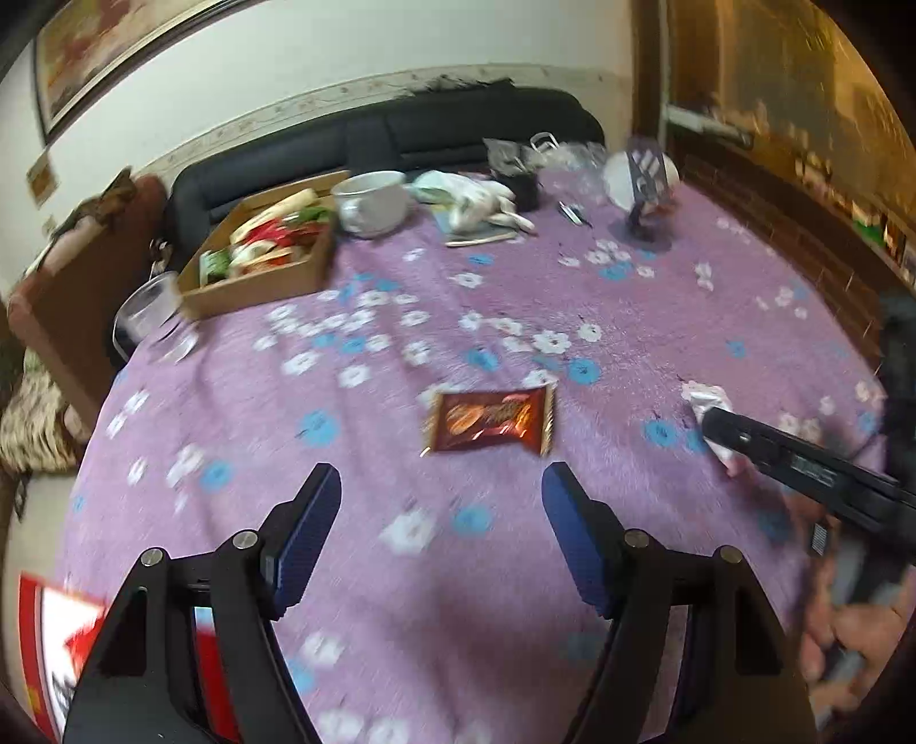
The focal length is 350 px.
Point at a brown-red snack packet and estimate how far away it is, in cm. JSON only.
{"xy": [490, 421], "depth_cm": 20.7}
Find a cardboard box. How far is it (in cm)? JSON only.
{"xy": [258, 287], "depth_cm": 31.4}
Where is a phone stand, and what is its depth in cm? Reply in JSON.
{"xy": [644, 189], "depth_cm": 31.0}
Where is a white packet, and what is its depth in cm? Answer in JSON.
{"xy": [705, 395], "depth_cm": 19.0}
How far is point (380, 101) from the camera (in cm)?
112.7
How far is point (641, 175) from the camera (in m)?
0.304
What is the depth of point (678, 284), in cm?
28.8
